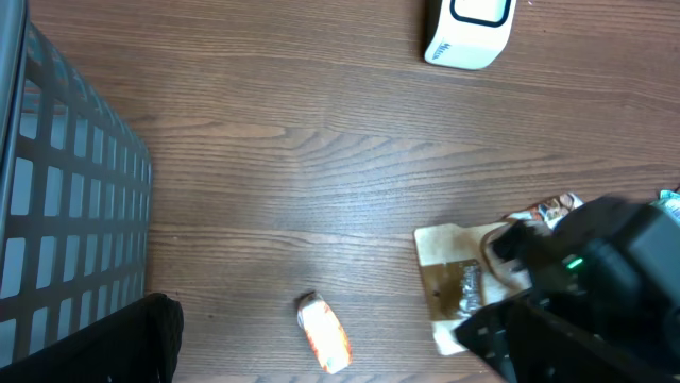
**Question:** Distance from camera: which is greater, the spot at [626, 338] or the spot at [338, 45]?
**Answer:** spot at [338, 45]

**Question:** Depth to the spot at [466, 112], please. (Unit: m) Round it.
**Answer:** 0.45

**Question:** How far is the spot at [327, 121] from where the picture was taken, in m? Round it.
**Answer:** 0.42

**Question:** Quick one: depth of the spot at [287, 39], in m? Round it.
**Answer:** 0.43

